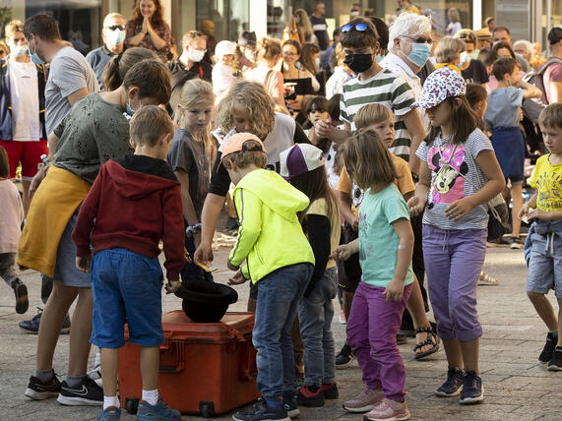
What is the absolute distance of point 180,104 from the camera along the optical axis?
6695 millimetres

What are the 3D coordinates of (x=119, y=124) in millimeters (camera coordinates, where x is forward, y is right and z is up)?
(5959, -863, 461)

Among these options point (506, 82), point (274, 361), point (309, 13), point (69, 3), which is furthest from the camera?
point (309, 13)

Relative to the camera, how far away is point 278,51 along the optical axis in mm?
14531

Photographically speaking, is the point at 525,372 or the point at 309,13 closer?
the point at 525,372

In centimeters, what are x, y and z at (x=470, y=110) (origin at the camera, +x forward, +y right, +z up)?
(609, 104, 55)

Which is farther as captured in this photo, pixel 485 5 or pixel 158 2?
pixel 485 5

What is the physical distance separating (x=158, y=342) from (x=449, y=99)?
2.03m

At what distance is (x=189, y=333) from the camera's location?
5.68m

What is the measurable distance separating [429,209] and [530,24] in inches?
845

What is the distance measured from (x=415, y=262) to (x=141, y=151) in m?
2.59

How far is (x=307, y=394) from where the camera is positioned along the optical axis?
583cm

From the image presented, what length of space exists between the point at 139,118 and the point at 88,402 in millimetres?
1562

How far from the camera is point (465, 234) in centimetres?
598

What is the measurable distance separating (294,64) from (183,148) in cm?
883

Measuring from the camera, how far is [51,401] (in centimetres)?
606

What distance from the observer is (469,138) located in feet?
19.8

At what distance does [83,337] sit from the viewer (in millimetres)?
5935

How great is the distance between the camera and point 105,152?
19.4ft

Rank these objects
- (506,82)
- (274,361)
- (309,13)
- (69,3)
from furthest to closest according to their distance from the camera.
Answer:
(309,13) > (69,3) > (506,82) > (274,361)

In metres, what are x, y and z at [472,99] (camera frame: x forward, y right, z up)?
(8.20, 1.41, 0.81)

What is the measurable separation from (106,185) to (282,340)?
3.89ft

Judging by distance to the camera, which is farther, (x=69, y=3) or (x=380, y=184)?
(x=69, y=3)
